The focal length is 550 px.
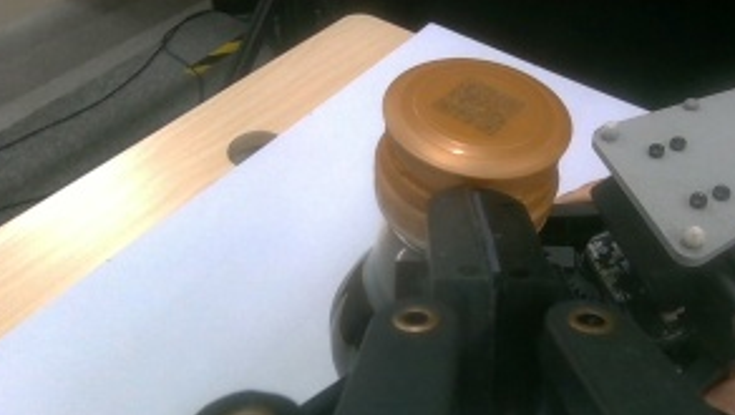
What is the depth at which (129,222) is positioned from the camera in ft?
1.403

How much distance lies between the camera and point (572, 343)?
66 millimetres

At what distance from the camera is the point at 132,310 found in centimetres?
35.3

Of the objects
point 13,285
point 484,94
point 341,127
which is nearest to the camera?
point 484,94

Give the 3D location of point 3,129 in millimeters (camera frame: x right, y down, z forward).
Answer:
(-926, -201, 1479)

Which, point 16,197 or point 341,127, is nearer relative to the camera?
point 341,127

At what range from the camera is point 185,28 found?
182.3 centimetres

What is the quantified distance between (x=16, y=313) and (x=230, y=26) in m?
1.629

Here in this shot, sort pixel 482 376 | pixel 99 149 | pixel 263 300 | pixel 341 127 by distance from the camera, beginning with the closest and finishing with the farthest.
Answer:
pixel 482 376 → pixel 263 300 → pixel 341 127 → pixel 99 149

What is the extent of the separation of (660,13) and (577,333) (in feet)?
2.704

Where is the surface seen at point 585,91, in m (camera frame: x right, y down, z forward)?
(0.217, -0.116, 0.525)

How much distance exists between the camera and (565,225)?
0.208 m

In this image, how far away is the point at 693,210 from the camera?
0.452ft

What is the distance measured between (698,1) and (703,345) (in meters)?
0.704

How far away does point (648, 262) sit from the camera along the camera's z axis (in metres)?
0.152

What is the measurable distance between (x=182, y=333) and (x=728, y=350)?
29.1 cm

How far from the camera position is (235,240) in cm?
39.1

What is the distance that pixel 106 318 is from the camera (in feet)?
1.146

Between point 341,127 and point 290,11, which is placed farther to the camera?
point 290,11

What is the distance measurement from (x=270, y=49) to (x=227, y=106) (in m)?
1.128

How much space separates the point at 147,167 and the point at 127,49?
1453mm

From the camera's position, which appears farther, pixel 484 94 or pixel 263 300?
pixel 263 300

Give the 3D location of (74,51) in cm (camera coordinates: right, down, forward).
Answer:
(-87.4, -47.0, 171.2)
